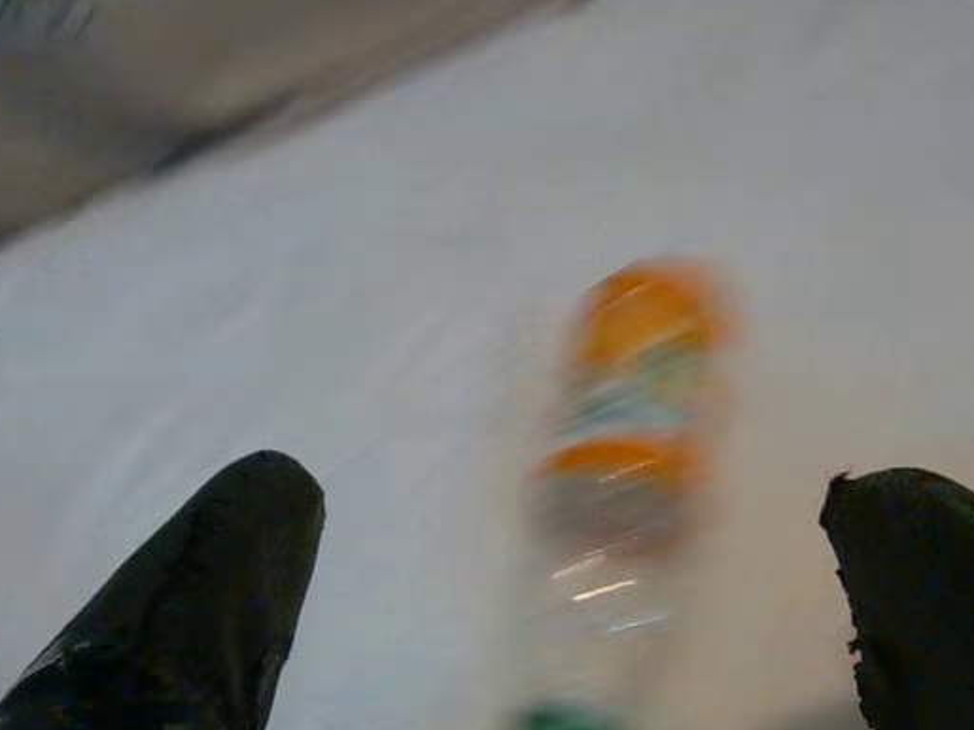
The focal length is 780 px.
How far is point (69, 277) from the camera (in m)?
0.351
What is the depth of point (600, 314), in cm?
27.6
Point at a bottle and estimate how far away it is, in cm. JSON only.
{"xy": [619, 479], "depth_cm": 23.2}
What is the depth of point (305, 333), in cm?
33.0
